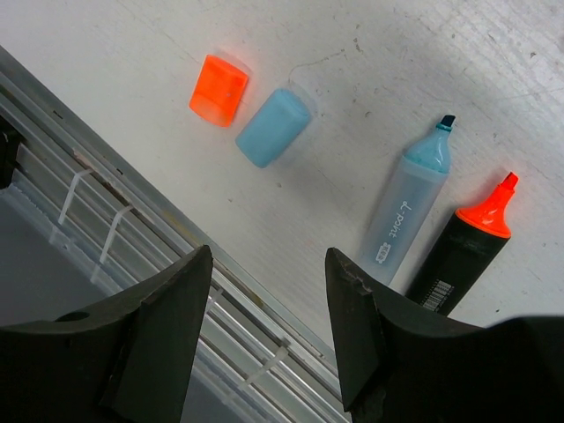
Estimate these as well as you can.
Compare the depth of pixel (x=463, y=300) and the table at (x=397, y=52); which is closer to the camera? The table at (x=397, y=52)
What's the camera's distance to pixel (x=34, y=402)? 4.9 cm
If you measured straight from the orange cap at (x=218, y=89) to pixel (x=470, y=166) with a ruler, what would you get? 13.7 cm
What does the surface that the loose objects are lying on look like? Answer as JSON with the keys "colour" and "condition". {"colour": "off-white", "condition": "scuffed and marked"}
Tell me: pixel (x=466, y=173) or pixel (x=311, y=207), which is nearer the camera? Pixel (x=466, y=173)
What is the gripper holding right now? Nothing, its fingers are empty.
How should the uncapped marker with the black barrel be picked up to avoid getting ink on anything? Grip the barrel, not the tip.
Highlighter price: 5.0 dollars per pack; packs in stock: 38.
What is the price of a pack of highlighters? A pack of highlighters costs 5.0 dollars.
